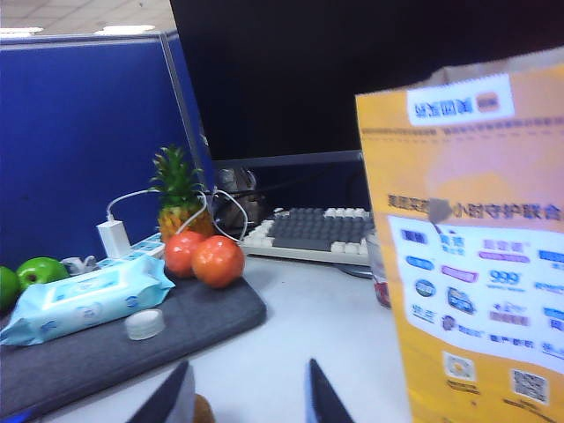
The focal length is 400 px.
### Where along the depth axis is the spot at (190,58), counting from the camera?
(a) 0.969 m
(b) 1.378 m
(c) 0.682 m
(c) 0.682 m

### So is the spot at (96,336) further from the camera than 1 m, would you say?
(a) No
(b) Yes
(a) No

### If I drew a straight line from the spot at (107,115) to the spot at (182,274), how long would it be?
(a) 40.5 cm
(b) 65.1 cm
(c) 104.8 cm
(a) 40.5 cm

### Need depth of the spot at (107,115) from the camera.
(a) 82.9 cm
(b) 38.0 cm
(a) 82.9 cm

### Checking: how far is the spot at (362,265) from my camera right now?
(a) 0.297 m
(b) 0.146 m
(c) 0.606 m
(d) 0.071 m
(c) 0.606 m

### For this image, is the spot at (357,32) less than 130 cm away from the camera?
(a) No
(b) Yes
(b) Yes

